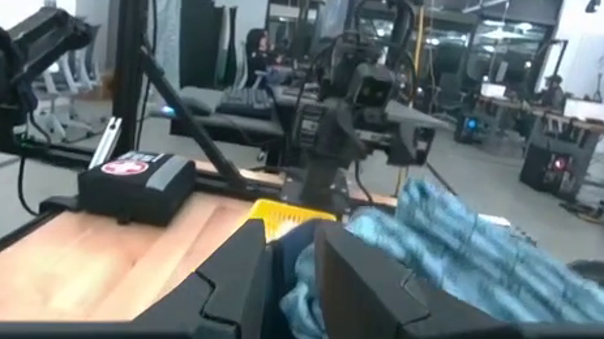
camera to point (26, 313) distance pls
~0.373 meters
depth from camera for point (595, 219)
~3.820 meters
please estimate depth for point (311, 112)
~0.538 meters
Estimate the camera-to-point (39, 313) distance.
~0.376 meters
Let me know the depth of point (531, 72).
~4.984 meters
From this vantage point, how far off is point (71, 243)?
~0.501 meters
